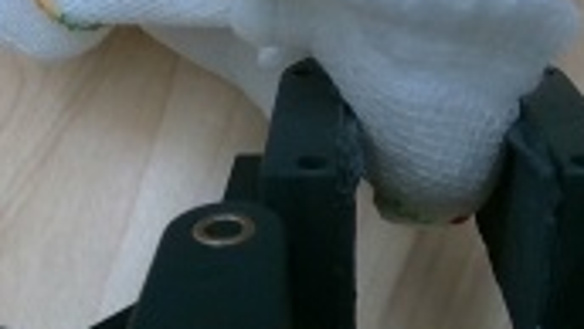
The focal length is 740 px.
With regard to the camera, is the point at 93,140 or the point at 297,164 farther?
the point at 93,140

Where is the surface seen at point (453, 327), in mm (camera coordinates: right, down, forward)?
(27, 27, 119)

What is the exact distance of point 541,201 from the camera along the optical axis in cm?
7.7

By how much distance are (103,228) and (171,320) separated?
0.079 metres

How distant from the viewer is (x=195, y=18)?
0.098 meters

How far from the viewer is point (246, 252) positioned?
72mm

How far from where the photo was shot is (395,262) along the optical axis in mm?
125

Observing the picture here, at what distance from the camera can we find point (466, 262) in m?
0.122

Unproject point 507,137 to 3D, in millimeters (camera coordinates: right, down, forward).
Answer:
(26, -3, 87)

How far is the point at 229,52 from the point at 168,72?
0.039m

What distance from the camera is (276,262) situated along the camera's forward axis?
0.071m

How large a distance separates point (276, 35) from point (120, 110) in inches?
2.44

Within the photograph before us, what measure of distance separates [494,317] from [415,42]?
0.184ft

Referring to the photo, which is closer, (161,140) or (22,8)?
(22,8)

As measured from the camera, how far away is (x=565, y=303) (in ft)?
0.253

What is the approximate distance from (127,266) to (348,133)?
0.063m

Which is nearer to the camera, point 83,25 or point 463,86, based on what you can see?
point 463,86

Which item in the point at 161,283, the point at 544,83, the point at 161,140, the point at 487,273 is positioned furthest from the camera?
the point at 161,140

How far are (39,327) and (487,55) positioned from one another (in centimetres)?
9.4

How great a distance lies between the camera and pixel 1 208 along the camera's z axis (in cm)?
14.5

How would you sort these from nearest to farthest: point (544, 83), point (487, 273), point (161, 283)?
point (161, 283) < point (544, 83) < point (487, 273)

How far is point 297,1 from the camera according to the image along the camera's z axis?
0.283 ft

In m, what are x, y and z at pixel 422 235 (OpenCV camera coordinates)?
(0.023, 0.012, 0.125)
